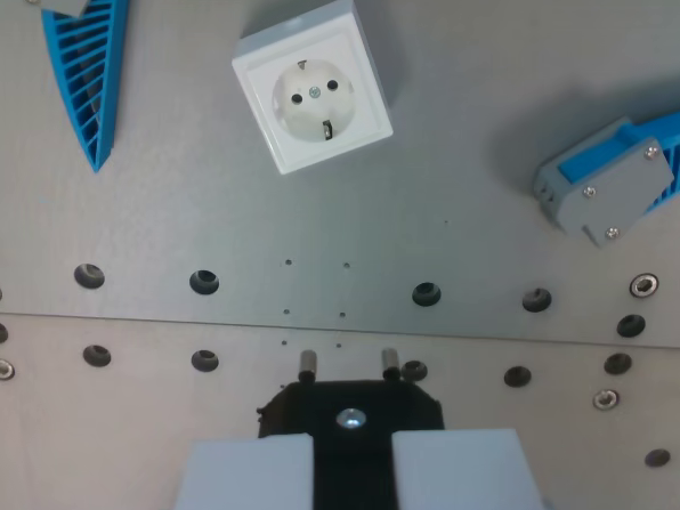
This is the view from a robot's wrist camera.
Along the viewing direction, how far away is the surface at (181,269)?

Looks like 42.9 cm.

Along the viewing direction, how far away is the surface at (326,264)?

Looks like 42.9 cm.

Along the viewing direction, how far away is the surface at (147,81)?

Looks like 37.5 cm.

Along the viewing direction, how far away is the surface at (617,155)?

Looks like 37.0 cm.

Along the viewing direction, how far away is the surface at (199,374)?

Looks like 46.7 cm.

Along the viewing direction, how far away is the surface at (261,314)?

Looks like 44.5 cm.

